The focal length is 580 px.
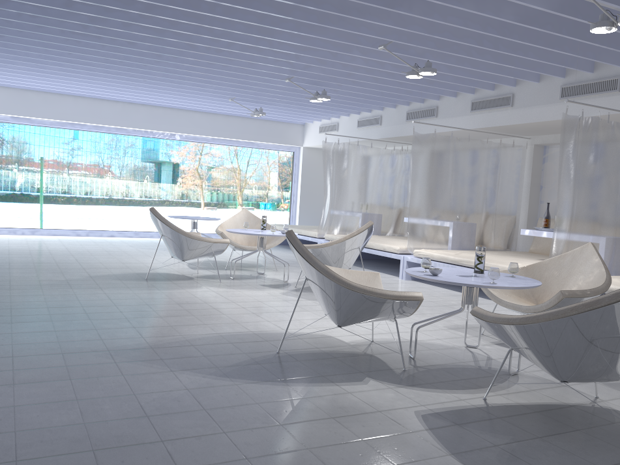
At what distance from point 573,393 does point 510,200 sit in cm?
531

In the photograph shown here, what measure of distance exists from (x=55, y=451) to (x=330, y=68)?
215 inches

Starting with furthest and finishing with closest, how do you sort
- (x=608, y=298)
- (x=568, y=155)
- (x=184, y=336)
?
(x=568, y=155), (x=184, y=336), (x=608, y=298)

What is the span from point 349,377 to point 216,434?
1025 mm

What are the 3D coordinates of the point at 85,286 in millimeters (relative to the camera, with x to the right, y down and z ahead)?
(-2093, 505, 5361)

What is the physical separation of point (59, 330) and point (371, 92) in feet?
18.8

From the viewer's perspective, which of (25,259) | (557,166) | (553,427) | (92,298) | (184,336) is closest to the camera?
(553,427)

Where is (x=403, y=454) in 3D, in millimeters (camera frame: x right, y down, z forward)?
(360, 853, 2216)

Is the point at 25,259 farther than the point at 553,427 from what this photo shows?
Yes

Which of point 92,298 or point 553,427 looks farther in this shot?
point 92,298

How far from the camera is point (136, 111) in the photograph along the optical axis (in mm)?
10454

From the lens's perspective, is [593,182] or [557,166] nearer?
[593,182]

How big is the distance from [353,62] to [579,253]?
326 centimetres

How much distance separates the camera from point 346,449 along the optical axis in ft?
7.31

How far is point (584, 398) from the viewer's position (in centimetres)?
304

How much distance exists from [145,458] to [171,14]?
13.6 ft

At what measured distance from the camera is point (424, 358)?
363 centimetres

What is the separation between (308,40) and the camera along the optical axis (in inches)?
226

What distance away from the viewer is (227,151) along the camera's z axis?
1317 centimetres

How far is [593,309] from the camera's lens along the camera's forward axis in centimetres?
236

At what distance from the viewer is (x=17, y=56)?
7.33m

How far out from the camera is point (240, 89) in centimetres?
842

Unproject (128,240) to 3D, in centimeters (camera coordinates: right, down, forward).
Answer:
(-318, 15, 1006)
